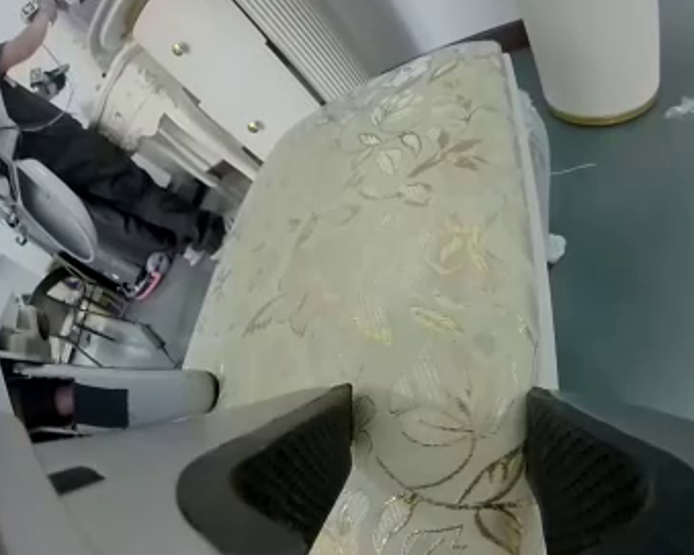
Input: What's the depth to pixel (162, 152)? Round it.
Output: roughly 175 centimetres
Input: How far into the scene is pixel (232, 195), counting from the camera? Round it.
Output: roughly 165 centimetres
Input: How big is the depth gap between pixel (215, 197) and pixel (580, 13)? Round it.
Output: roughly 154 centimetres
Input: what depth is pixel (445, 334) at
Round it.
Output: roughly 10 centimetres
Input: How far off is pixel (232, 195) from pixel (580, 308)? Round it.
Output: roughly 166 centimetres
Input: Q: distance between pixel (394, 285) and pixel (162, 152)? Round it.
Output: roughly 212 centimetres
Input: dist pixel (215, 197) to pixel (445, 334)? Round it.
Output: roughly 197 centimetres
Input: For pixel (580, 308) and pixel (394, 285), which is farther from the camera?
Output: pixel (580, 308)
